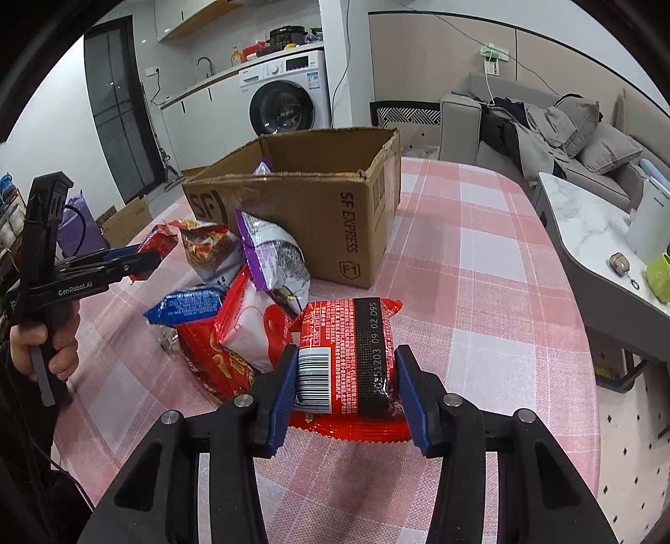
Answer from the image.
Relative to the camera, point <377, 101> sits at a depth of 211 centimetres.
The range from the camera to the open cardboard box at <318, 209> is 21 centimetres.
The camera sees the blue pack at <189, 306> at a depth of 19 centimetres.
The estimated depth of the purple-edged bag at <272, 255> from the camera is 20 centimetres.
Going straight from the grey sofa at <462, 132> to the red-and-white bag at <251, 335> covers 164 centimetres.
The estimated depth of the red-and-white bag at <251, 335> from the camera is 17 centimetres.
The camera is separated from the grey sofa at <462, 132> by 123 centimetres.
